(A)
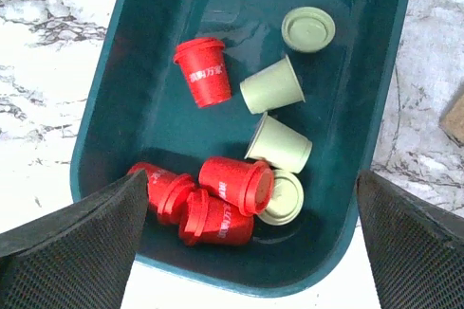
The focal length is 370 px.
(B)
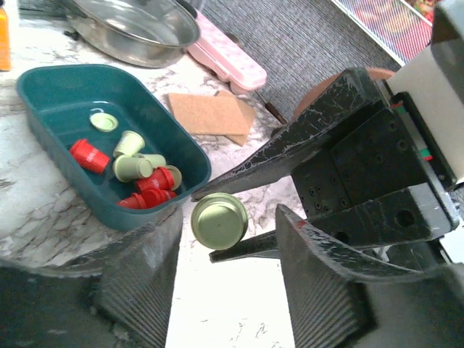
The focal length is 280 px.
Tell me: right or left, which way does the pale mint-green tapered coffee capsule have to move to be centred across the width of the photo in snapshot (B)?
Right.
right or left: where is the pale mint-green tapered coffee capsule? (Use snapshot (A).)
Right.
